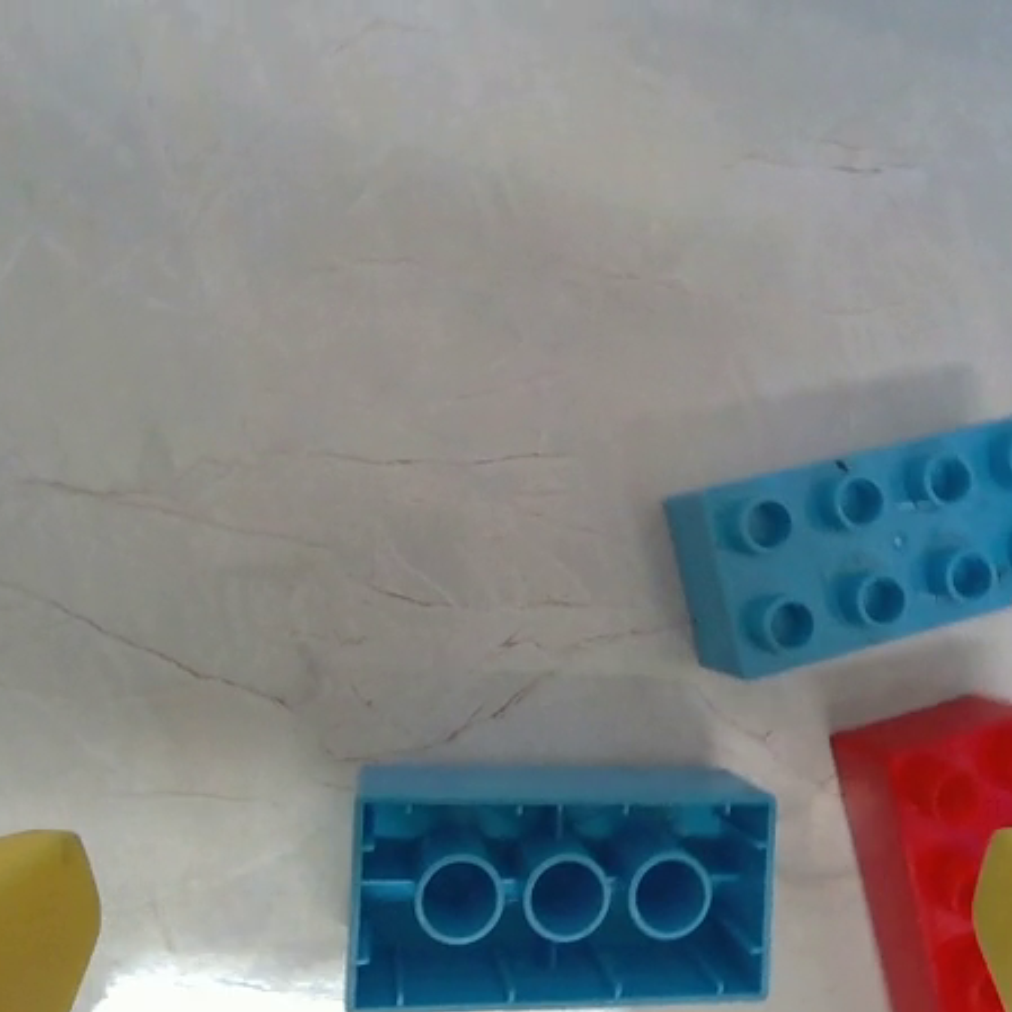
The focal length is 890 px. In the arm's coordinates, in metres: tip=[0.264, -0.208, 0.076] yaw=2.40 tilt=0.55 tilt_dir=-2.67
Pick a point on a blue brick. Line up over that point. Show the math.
Blue brick: at (512, 889)
Going straight down, the gripper lands at: (473, 790)
Error right in the picture ≈ 0.006 m
Error up in the picture ≈ -0.017 m
Picture right, in the arm's axes = (cos(yaw), sin(yaw)) = (cos(2.40), sin(2.40)) = (-0.737, 0.675)
Picture up, in the arm's axes = (-sin(yaw), cos(yaw)) = (-0.675, -0.737)
Move = error right · picture right + error up · picture up = 0.006 · (-0.737, 0.675) + (-0.017) · (-0.675, -0.737) = (0.007, 0.017) m
Goal = tip + move = (0.264, -0.208) + (0.007, 0.017) = (0.271, -0.191) m
Distance to move = √(0.007² + 0.017²) = 0.018 m
Lined up to begin with (within 0.02 m)? 0.018 < 0.02, so yes
